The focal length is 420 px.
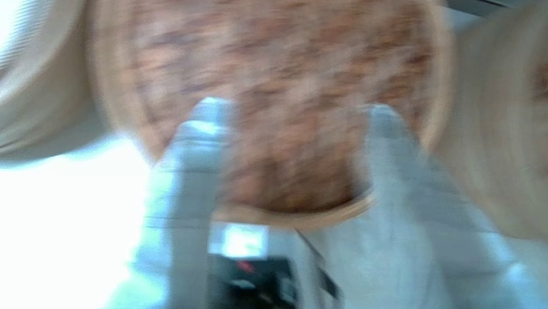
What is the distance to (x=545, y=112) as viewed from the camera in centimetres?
31.5

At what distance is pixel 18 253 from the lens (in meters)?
0.393

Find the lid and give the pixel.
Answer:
(273, 24)

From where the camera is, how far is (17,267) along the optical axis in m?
0.393

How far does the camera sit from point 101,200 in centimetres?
41.2

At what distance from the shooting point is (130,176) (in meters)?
0.420

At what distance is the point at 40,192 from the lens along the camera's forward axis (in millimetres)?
397
